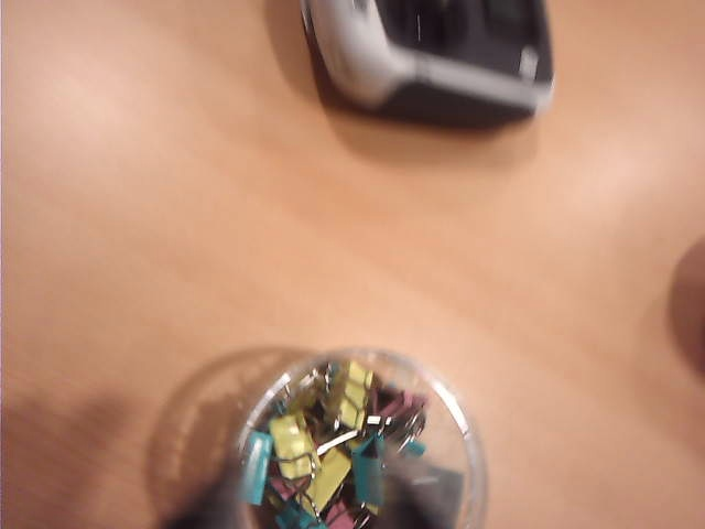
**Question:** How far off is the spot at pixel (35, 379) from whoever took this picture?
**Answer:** About 21.4 centimetres from the camera.

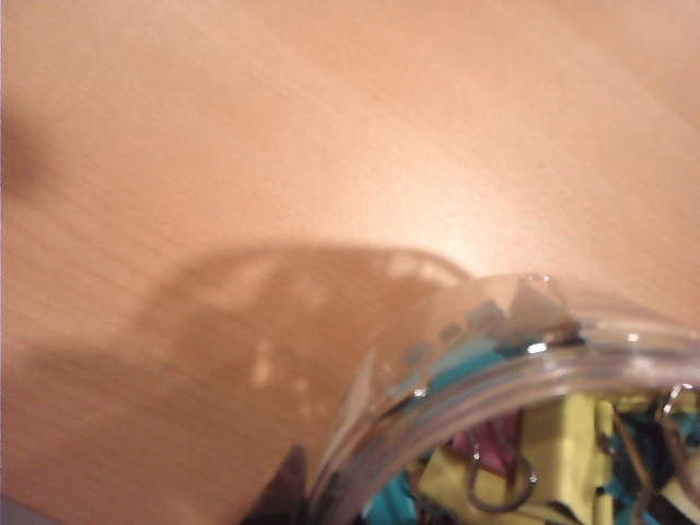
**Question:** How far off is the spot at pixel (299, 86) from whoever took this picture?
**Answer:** About 14.9 centimetres from the camera.

